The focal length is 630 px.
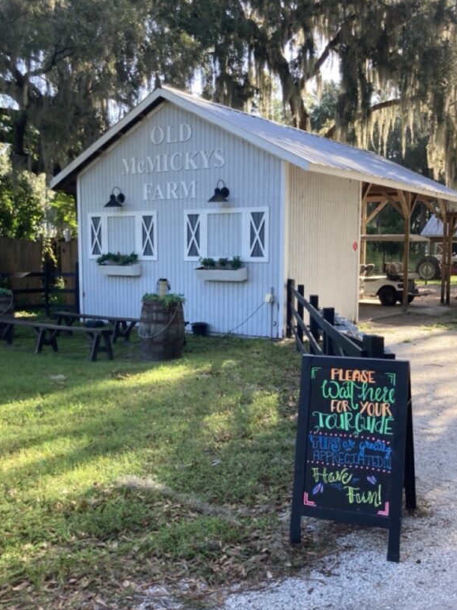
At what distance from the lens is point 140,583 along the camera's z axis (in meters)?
3.02

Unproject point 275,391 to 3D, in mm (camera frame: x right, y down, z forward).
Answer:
(516, 945, 6853)

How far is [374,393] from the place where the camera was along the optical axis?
329cm

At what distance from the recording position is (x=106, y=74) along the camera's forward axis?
15463 mm

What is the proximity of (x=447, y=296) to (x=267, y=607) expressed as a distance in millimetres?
16075

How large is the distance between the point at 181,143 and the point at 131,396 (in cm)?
622

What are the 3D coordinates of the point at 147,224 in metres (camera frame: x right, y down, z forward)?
(-1.56, -1.56, 12.10)

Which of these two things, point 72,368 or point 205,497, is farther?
point 72,368

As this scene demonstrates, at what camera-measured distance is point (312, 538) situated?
3510 millimetres

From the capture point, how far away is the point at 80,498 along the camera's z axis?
13.0ft

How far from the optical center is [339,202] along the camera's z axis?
12.3m

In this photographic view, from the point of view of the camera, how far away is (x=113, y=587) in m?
2.98

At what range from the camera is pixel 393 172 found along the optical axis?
13772mm

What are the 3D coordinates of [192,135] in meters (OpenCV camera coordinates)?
(-0.64, -3.05, 11.32)

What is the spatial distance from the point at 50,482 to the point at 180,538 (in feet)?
4.00

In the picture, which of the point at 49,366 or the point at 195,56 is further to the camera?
the point at 195,56

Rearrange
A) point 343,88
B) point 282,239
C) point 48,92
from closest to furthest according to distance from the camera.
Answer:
point 282,239 → point 48,92 → point 343,88

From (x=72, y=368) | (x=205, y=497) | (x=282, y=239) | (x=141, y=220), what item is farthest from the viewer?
(x=141, y=220)

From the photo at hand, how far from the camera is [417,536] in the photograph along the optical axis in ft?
11.6

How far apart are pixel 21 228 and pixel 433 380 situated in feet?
45.9

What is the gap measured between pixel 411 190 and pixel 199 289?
494cm

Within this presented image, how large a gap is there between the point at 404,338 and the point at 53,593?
923cm

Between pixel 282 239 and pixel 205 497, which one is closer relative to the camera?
pixel 205 497
